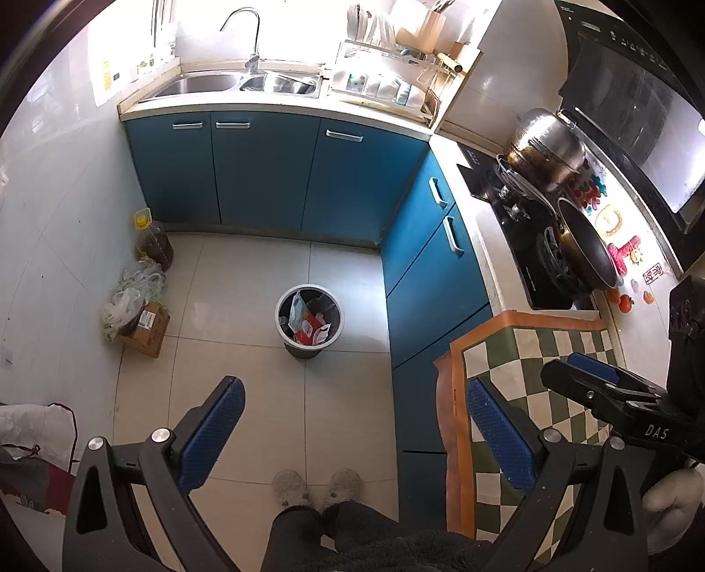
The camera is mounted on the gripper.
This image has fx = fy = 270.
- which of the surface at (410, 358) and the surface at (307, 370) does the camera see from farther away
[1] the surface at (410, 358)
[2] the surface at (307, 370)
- 2
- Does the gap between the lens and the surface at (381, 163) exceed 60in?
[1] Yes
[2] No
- 2
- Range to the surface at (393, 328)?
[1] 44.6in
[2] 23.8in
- 1
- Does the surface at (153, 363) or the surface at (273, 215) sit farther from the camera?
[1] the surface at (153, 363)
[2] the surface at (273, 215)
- 2
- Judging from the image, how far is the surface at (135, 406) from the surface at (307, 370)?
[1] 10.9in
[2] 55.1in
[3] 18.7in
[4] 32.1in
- 4
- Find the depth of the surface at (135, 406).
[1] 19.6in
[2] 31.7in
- 2
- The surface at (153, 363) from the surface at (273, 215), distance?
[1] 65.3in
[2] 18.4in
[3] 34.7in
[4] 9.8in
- 3
